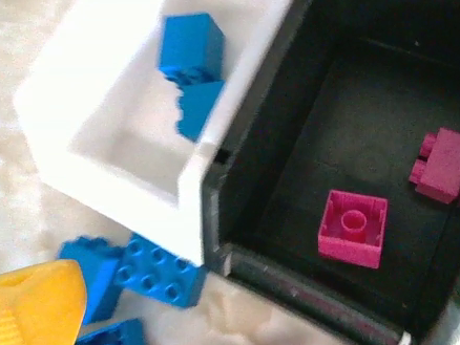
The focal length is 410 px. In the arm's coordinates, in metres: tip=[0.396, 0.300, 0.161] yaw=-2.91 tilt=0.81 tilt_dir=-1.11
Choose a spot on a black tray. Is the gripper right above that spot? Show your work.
Black tray: pixel (411, 6)
Going straight down, the gripper lands at: (347, 274)
Offset right in the image ≈ 0.046 m
Offset up in the image ≈ 0.133 m
Image right, in the arm's axes = (cos(yaw), sin(yaw)) = (cos(-2.91), sin(-2.91)) = (-0.973, -0.230)
Image up, in the arm's axes = (-sin(yaw), cos(yaw)) = (0.230, -0.973)
Move = offset right × image right + offset up × image up = 0.046 × (-0.973, -0.230) + 0.133 × (0.230, -0.973) = (-0.014, -0.140) m
Goal = tip + move = (0.396, 0.300) + (-0.014, -0.140) = (0.382, 0.160) m
Distance to move = √((-0.014)² + (-0.140)²) = 0.141 m
Lined up (within 0.02 m)? 0.141 ≥ 0.02, so no
